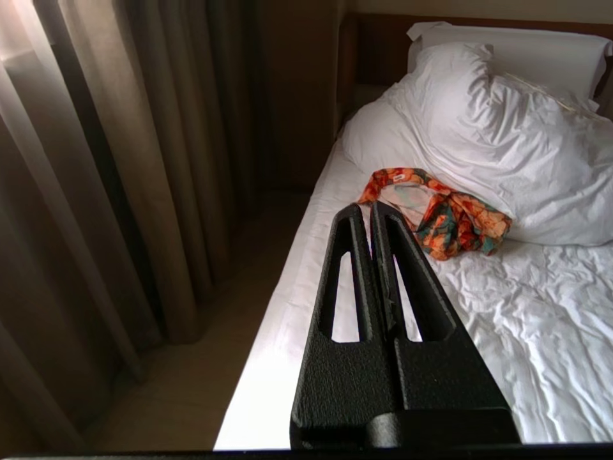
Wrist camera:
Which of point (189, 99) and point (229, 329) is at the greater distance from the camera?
Point (229, 329), it's more distant.
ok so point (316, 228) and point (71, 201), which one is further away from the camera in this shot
Probably point (316, 228).
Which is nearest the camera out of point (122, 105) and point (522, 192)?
Point (122, 105), it seems.
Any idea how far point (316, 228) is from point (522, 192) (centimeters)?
Somewhere around 60 cm.
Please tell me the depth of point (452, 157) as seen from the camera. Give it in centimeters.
Looks like 123 cm.
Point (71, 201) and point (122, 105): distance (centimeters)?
Close to 24 cm.
